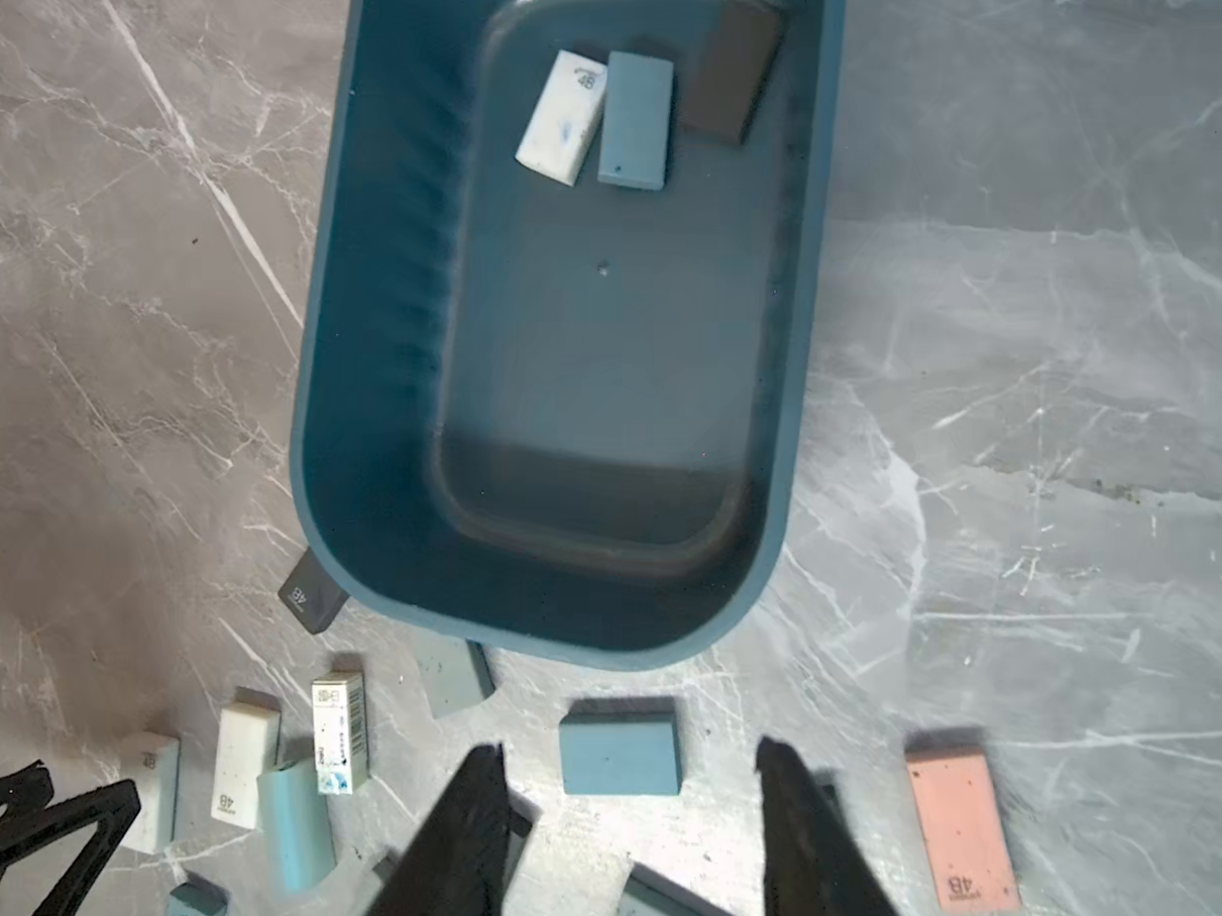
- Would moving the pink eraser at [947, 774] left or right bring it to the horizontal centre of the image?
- left
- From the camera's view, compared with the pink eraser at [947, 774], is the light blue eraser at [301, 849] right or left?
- left
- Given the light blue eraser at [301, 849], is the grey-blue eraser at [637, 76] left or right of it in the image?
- right
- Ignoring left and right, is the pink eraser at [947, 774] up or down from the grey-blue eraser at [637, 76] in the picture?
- down
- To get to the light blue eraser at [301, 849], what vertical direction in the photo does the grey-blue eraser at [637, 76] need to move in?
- down
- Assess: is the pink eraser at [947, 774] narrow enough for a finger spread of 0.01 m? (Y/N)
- N
